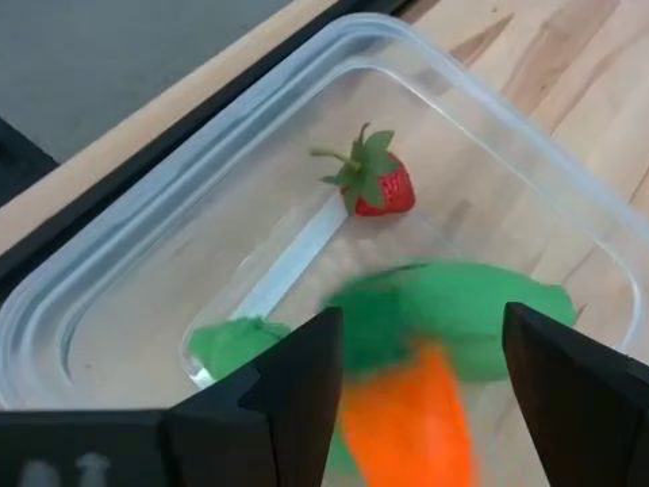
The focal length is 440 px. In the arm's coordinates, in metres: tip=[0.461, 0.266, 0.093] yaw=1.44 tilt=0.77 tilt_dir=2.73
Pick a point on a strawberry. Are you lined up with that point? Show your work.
Strawberry: at (380, 188)
Spot straight below the gripper: (377, 352)
Offset right in the image ≈ 0.004 m
Offset up in the image ≈ 0.070 m
Image right, in the arm's axes = (cos(yaw), sin(yaw)) = (cos(1.44), sin(1.44)) = (0.130, 0.991)
Image up, in the arm's axes = (-sin(yaw), cos(yaw)) = (-0.991, 0.130)
Move = offset right × image right + offset up × image up = 0.004 × (0.130, 0.991) + 0.070 × (-0.991, 0.130) = (-0.069, 0.013) m
Goal = tip + move = (0.461, 0.266) + (-0.069, 0.013) = (0.392, 0.279) m
Distance to move = √((-0.069)² + 0.013²) = 0.070 m
Lined up (within 0.02 m)? 0.070 ≥ 0.02, so no
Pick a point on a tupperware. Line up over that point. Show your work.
Tupperware: at (540, 198)
Spot straight below the gripper: (377, 352)
Offset right in the image ≈ 0.103 m
Offset up in the image ≈ 0.094 m
Image right, in the arm's axes = (cos(yaw), sin(yaw)) = (cos(1.44), sin(1.44)) = (0.130, 0.991)
Image up, in the arm's axes = (-sin(yaw), cos(yaw)) = (-0.991, 0.130)
Move = offset right × image right + offset up × image up = 0.103 × (0.130, 0.991) + 0.094 × (-0.991, 0.130) = (-0.080, 0.114) m
Goal = tip + move = (0.461, 0.266) + (-0.080, 0.114) = (0.381, 0.380) m
Distance to move = √((-0.080)² + 0.114²) = 0.139 m
Lined up already (within 0.02 m)? 0.139 ≥ 0.02, so no
